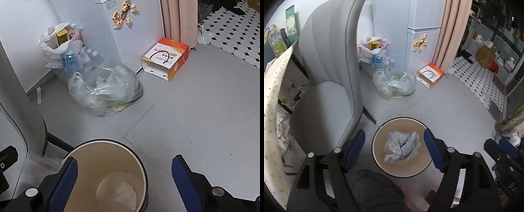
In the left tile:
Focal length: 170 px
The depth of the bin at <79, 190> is 48.2 centimetres.
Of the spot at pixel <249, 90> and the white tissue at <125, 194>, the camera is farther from the spot at pixel <249, 90>.
